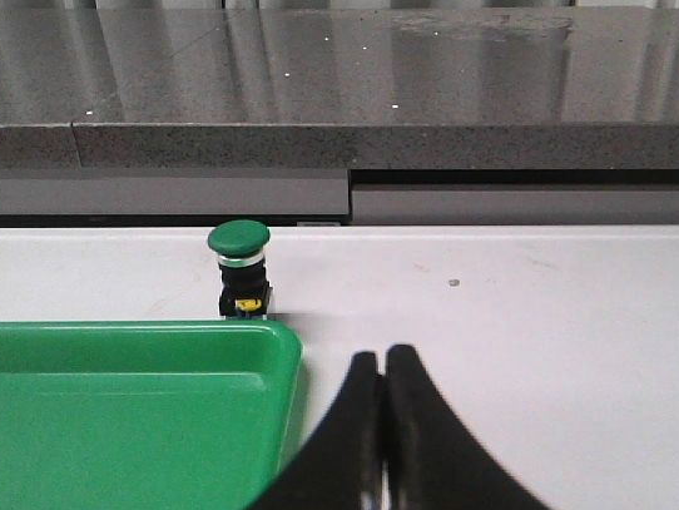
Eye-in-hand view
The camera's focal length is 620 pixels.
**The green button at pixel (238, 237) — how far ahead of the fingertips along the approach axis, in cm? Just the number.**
25.8

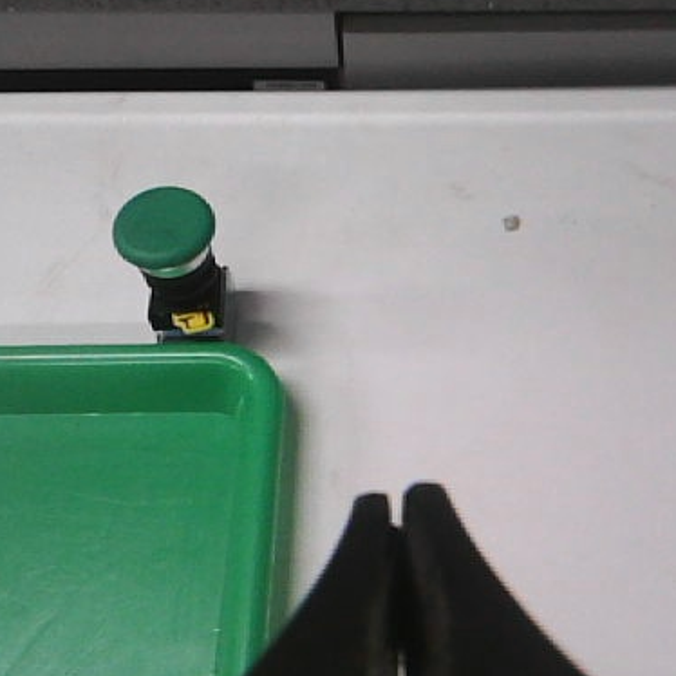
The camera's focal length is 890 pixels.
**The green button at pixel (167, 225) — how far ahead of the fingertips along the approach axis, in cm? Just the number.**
22.8

